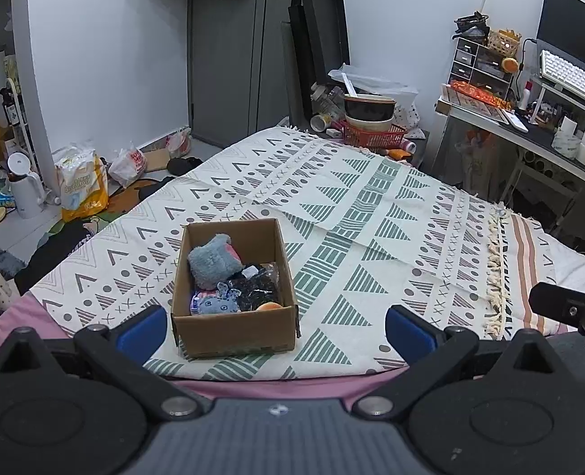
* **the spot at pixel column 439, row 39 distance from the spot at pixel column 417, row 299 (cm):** 103.8
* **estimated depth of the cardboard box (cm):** 40.7
